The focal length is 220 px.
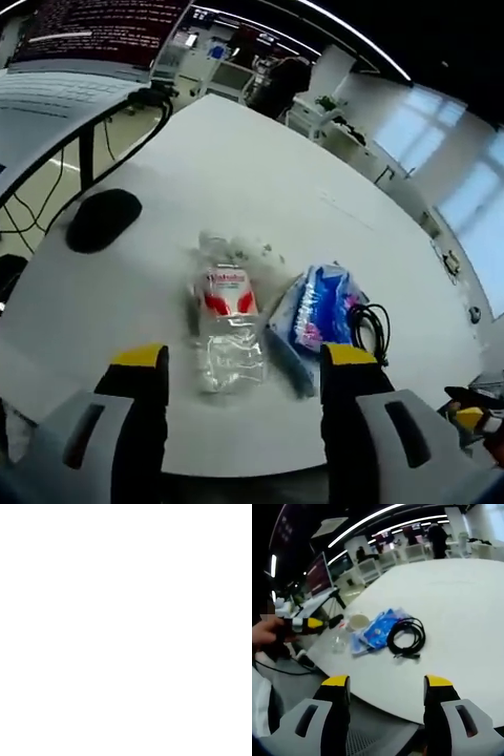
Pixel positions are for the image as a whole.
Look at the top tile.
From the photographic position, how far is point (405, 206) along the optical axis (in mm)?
1503

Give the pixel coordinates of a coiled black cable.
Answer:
[371,324]

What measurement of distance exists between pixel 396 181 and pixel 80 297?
79.44 inches

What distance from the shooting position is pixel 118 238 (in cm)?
22.7

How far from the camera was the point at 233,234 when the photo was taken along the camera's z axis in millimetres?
322

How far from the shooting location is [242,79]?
1.831 meters

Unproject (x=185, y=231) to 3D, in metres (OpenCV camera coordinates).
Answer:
(-0.088, -0.027, 0.283)

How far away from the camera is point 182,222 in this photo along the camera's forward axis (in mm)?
290

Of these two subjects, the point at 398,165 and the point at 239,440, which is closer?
the point at 239,440

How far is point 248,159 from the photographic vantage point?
20.05 inches

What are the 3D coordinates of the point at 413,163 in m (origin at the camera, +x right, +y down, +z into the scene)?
(2.594, -1.402, 2.644)

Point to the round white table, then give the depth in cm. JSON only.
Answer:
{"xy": [250, 169], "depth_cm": 47.7}

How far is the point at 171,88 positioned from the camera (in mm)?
2293

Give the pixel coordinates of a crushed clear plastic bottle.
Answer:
(228, 324)

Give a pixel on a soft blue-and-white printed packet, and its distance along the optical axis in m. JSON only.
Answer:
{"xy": [319, 307], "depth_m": 0.280}

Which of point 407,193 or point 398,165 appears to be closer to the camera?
point 407,193

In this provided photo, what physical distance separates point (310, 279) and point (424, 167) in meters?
3.563

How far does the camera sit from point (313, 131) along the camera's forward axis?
207.4 cm

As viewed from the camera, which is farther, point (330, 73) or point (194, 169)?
point (330, 73)

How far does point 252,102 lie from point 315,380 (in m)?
2.921

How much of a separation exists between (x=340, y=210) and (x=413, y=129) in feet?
12.795
